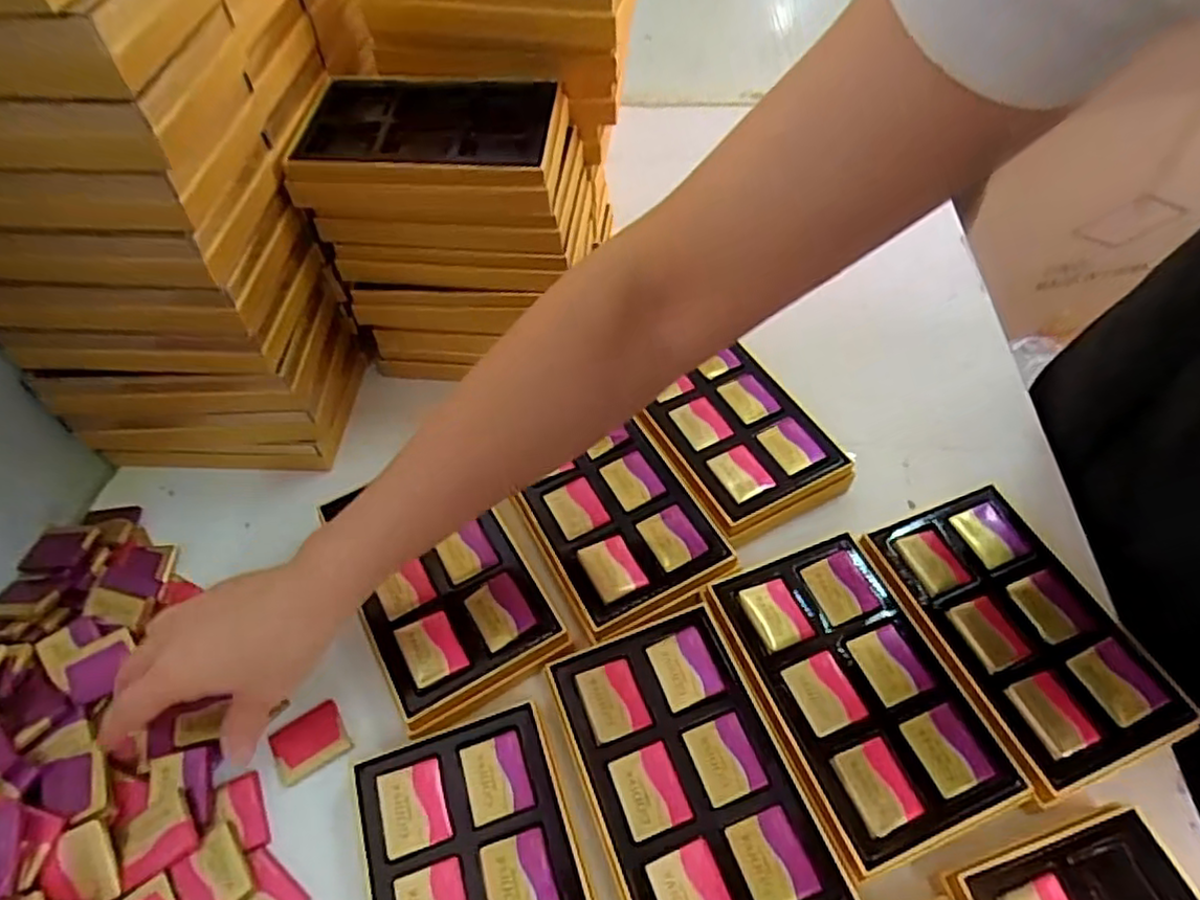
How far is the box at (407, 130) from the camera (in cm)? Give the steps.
Edge pixels: (308, 123), (550, 126)
Physical span ~ 15.6 cm
Span in the image = sqrt((550 - 308)**2 + (126 - 123)**2) = 242 px
Focal length ~ 700 px
Depth = focal length * physical span / span in the image = 700 * 15.6 / 242 = 45.1 cm
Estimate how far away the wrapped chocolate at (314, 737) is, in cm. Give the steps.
Edge pixels: (274, 762), (342, 719)
Physical span ~ 4.6 cm
Span in the image = sqrt((342 - 274)**2 + (762 - 719)**2) = 80 px
Depth = focal length * physical span / span in the image = 700 * 4.6 / 80 = 40.2 cm
